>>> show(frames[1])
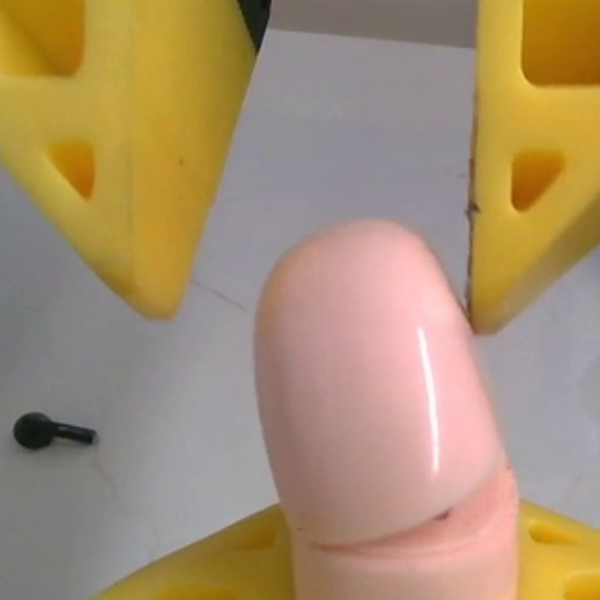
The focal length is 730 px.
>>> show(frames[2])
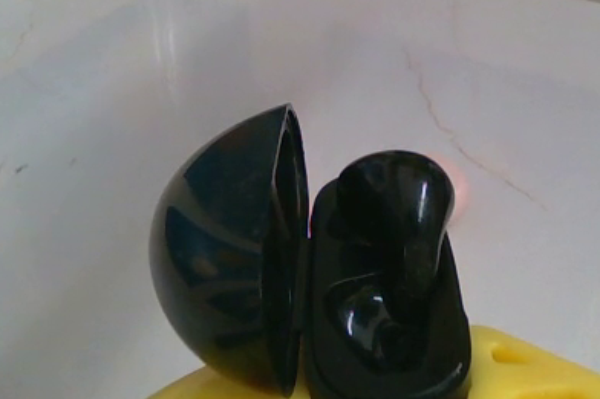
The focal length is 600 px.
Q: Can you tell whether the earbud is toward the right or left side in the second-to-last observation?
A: left
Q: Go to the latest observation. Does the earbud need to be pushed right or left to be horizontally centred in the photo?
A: left
